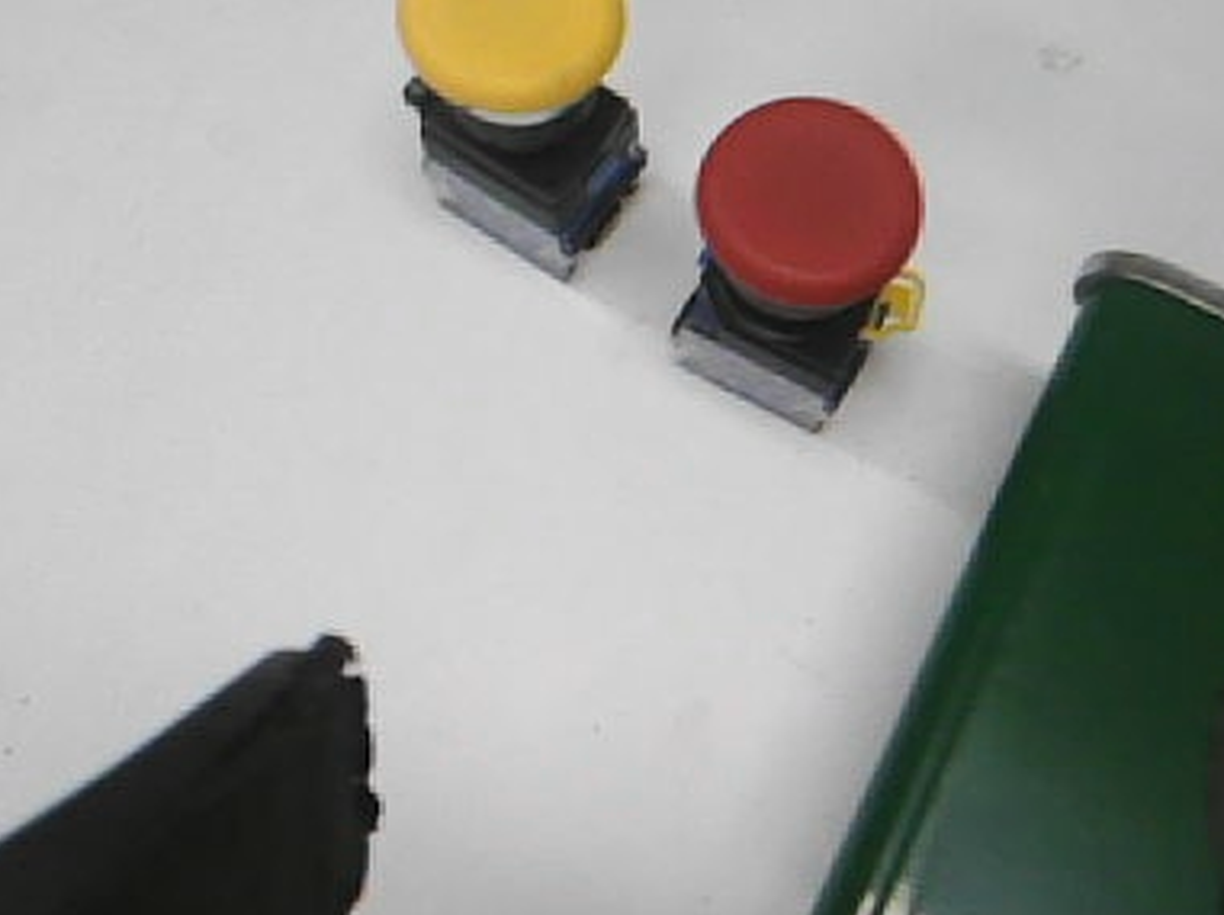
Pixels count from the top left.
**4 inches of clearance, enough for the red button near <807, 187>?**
Yes.

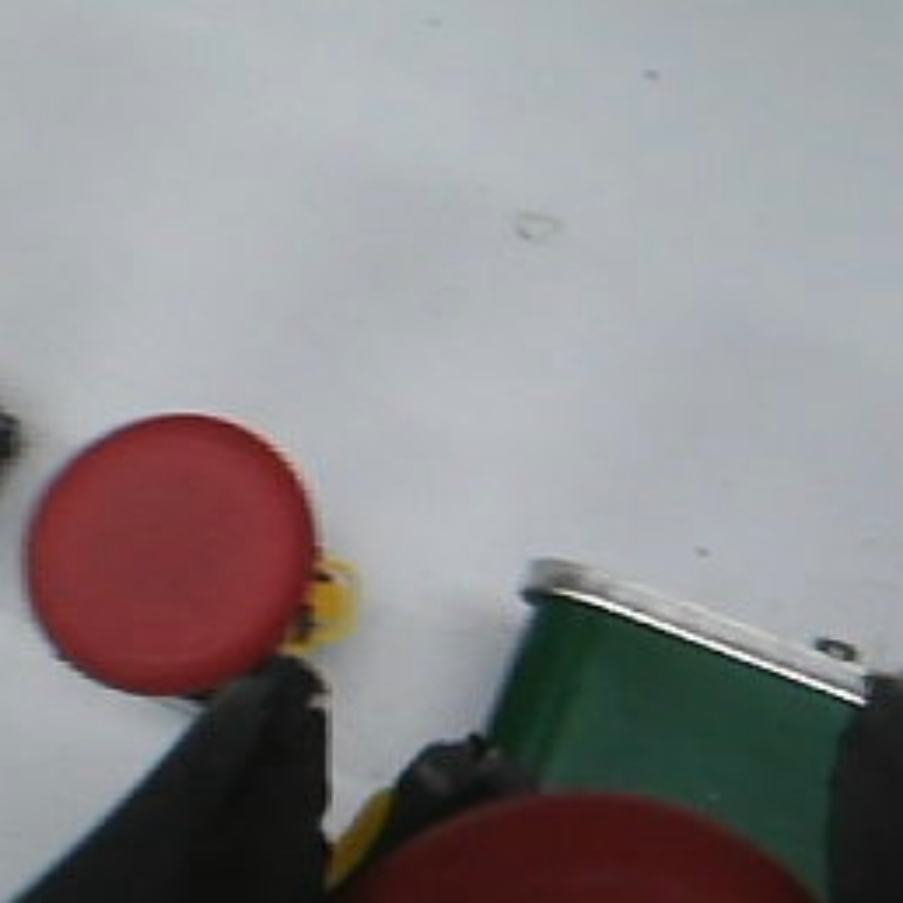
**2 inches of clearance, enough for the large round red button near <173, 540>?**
Yes.

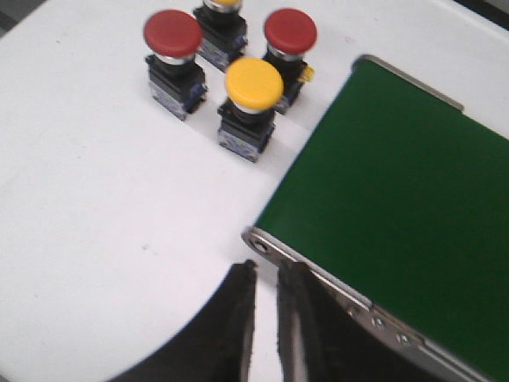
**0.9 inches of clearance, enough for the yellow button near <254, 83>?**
No.

